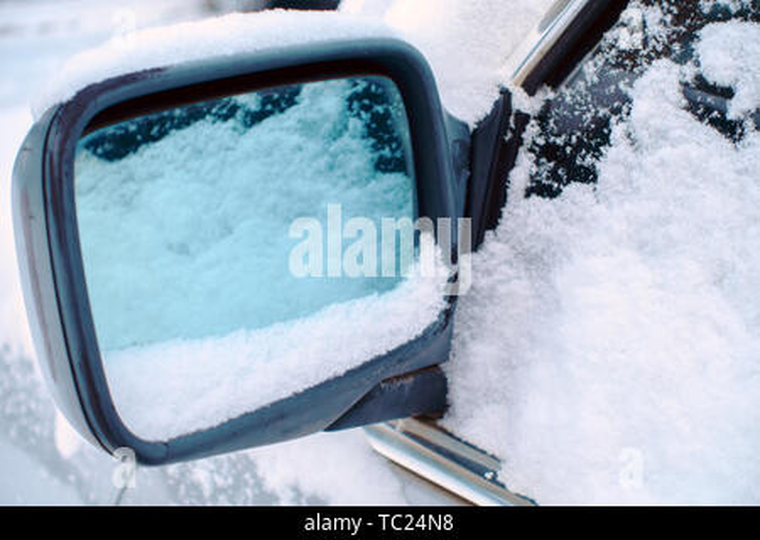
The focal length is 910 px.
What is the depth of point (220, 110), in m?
0.42
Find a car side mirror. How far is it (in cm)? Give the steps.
Position in the image: (244, 247)
Edges: (34, 331), (460, 159)
Span in pixels = sqrt((460 - 34)^2 + (331 - 159)^2) = 459 px
Actual span ≈ 21.9 cm
Distance from the camera = focal length * actual span / span in pixels = 910 * 21.9 / 459 = 43.4 cm
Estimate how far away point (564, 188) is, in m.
0.49
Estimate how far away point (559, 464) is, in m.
0.48
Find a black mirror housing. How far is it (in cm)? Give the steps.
Position in the image: (68, 272)
Edges: (34, 336), (450, 117)
Span in pixels = sqrt((450 - 34)^2 + (336 - 117)^2) = 470 px
Actual span ≈ 19.7 cm
Distance from the camera = focal length * actual span / span in pixels = 910 * 19.7 / 470 = 38.1 cm
